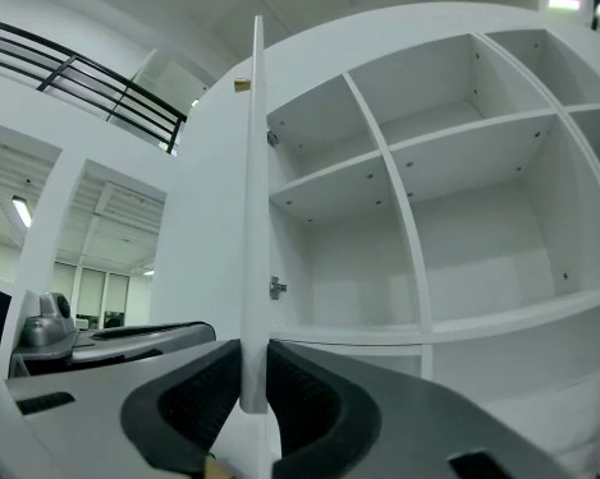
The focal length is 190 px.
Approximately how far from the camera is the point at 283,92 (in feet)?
3.20

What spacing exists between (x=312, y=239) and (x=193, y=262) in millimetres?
711

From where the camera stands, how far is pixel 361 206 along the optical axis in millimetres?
519

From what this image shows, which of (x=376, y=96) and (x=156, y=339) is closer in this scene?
(x=156, y=339)

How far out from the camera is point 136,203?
1.71 meters

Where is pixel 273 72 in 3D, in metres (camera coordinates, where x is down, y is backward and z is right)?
(-1.186, -1.137, -0.133)

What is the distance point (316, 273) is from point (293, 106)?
0.51m

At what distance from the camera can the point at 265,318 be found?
0.10 metres

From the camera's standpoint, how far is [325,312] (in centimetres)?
53.2

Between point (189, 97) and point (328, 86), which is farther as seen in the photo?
point (189, 97)

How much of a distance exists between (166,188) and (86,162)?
0.74 meters

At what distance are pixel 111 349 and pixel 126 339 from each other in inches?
0.70

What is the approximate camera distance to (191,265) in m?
0.95

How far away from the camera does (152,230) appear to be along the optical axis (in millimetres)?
2311

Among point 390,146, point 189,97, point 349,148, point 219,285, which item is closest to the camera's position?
point 390,146

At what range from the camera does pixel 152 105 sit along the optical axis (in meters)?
1.69

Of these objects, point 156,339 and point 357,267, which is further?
point 357,267

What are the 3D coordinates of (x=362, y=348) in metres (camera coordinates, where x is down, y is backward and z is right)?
(0.162, -0.271, 0.100)

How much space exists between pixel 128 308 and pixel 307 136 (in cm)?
630.3

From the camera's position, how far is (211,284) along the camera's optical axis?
2.707 feet

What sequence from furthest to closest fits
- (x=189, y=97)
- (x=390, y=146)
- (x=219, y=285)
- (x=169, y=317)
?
(x=189, y=97) > (x=169, y=317) > (x=219, y=285) > (x=390, y=146)

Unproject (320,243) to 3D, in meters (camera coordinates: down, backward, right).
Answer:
(0.011, -0.601, 0.063)

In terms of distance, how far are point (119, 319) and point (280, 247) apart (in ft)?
21.18
